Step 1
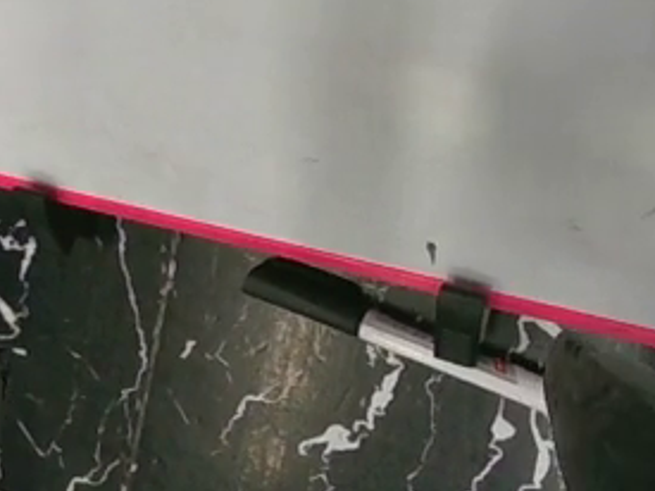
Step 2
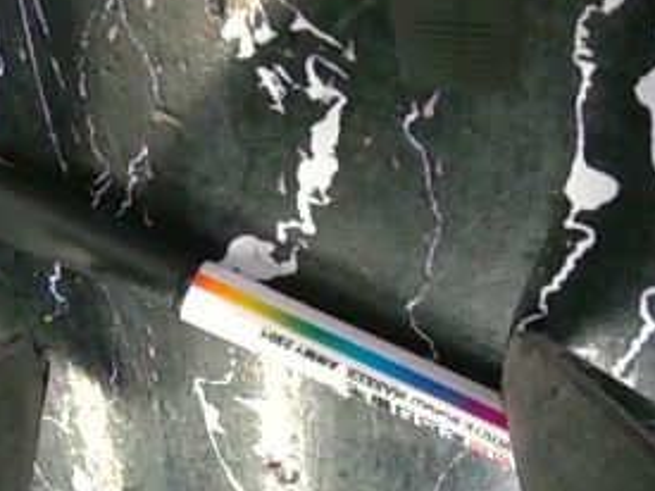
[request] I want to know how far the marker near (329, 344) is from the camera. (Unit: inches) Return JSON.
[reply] {"result_in": 6.1}
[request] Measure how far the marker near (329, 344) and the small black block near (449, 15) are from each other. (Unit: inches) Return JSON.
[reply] {"result_in": 3.0}
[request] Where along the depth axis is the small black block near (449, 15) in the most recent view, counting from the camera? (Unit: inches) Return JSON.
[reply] {"result_in": 3.6}
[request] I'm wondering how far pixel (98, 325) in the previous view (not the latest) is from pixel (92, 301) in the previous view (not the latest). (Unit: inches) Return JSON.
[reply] {"result_in": 0.4}
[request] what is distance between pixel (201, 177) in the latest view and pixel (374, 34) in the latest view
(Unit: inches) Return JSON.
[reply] {"result_in": 1.6}
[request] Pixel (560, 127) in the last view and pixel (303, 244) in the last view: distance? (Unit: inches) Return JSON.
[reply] {"result_in": 1.8}
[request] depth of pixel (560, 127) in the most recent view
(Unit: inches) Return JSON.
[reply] {"result_in": 5.1}
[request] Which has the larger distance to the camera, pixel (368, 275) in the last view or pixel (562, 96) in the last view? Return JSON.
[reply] {"result": "pixel (368, 275) in the last view"}
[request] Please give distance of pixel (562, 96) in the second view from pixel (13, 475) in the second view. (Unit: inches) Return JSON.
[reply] {"result_in": 3.7}
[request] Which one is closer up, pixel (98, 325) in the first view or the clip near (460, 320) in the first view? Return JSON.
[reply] {"result": "clip near (460, 320) in the first view"}
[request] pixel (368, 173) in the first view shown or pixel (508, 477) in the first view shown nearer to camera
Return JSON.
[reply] {"result": "pixel (368, 173) in the first view shown"}
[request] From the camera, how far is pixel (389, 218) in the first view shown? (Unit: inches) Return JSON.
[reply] {"result_in": 10.1}
